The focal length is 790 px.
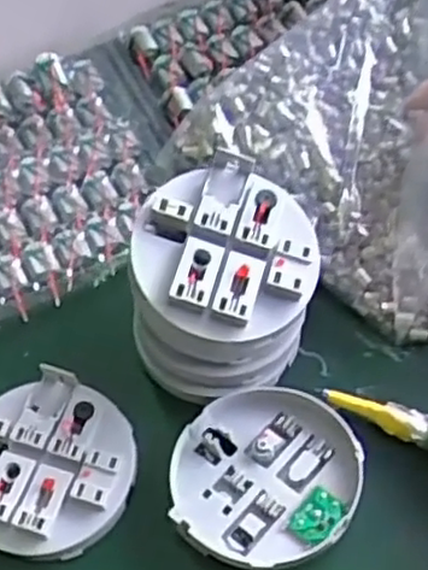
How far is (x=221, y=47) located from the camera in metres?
0.63

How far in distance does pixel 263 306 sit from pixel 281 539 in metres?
0.13

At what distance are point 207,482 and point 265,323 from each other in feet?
0.33

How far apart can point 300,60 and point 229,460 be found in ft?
0.95

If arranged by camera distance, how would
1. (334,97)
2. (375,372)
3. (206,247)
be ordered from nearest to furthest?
(206,247) < (375,372) < (334,97)

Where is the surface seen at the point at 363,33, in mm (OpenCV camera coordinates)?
(108, -181, 582)

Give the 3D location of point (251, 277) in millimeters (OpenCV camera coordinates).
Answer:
(21, -4, 430)

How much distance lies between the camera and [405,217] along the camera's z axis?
515mm

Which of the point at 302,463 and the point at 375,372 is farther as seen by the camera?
the point at 375,372

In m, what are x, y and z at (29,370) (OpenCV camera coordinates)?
(-0.118, 0.056, 0.512)

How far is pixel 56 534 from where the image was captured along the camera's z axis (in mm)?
432

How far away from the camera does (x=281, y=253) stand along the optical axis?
438 mm

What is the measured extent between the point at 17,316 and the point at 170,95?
20.9cm

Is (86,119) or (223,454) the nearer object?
(223,454)

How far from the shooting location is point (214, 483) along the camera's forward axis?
447mm

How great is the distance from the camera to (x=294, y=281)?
0.43 meters

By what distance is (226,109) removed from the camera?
54.8 centimetres

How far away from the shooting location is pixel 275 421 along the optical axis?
0.46 m

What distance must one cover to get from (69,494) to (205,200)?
0.18 m

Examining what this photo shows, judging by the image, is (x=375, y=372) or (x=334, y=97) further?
(x=334, y=97)

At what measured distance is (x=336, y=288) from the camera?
51.9 cm

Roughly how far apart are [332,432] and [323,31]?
29.9 cm

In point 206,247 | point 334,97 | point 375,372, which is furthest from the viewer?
point 334,97
